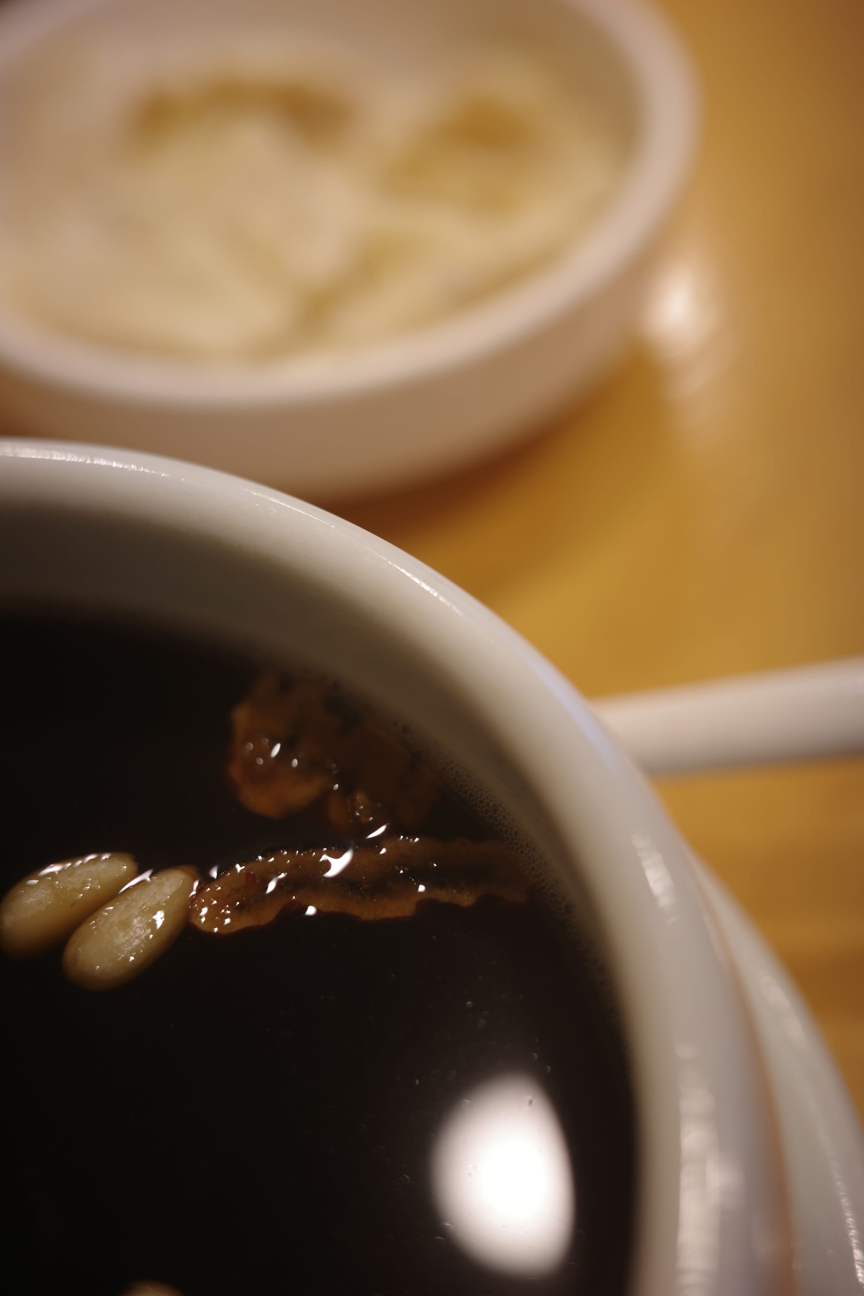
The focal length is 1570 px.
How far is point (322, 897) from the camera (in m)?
0.128
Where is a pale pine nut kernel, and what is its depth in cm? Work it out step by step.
Position in the image: (130, 931)
Edges: (70, 980), (193, 875)
Size in pixels = sqrt((193 - 70)^2 + (980 - 875)^2) = 162 px
Real size ≈ 1.3 cm
Depth = focal length * real size / size in pixels = 1570 * 1.3 / 162 = 12.6 cm
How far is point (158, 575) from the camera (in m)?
0.126
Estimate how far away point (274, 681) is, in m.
0.130
